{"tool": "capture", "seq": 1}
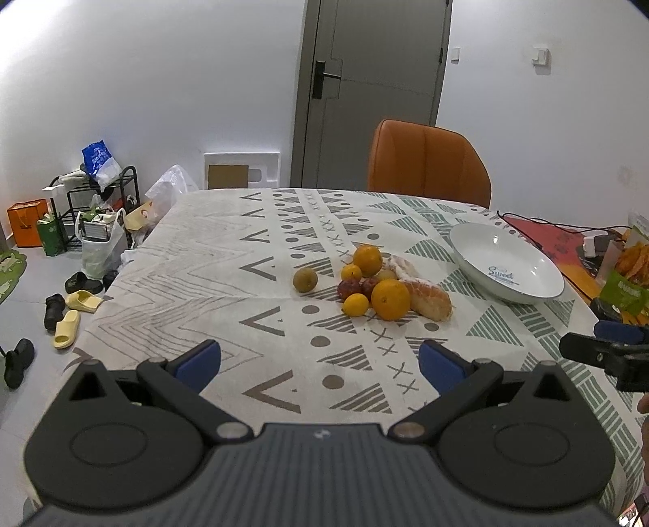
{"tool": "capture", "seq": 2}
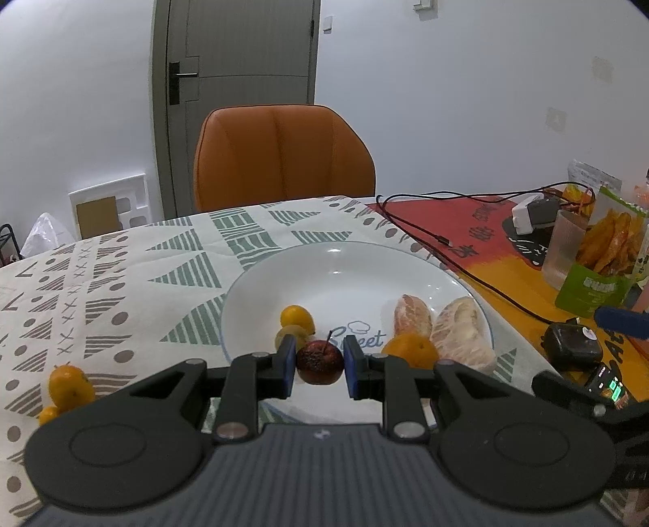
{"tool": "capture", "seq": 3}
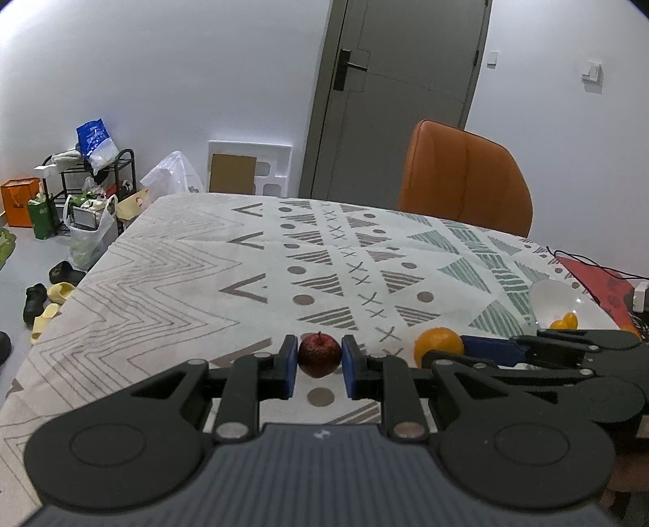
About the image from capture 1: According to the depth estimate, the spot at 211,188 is 168.4 centimetres from the camera.
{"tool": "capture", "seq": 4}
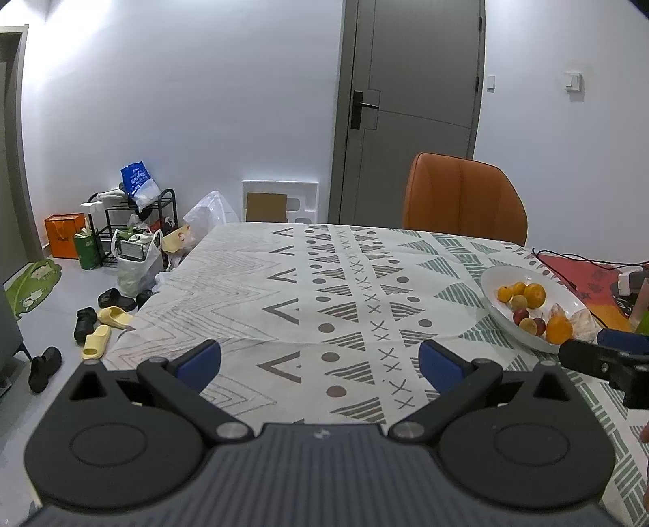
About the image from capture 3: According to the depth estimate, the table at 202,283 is 26.2 centimetres from the camera.
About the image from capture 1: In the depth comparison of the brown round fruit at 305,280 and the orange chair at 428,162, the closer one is the brown round fruit.
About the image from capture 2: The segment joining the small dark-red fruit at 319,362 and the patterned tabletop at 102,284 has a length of 27.9 centimetres.
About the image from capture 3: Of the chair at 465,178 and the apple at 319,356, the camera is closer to the apple.
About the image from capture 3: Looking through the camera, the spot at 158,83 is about 120.9 centimetres away.
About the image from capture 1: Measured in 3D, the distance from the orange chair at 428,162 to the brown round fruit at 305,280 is 77.9 centimetres.
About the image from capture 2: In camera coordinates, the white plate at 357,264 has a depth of 29.7 centimetres.
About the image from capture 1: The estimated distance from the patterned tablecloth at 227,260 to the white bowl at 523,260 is 47.5 centimetres.
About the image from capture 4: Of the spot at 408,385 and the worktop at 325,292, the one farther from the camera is the worktop at 325,292.
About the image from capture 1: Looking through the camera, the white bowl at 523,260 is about 43.9 centimetres away.
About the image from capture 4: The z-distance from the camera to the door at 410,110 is 155.2 centimetres.
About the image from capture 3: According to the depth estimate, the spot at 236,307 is 24.3 centimetres from the camera.
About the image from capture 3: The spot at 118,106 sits 122.6 centimetres from the camera.
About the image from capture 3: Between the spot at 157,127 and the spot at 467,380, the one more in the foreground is the spot at 467,380.
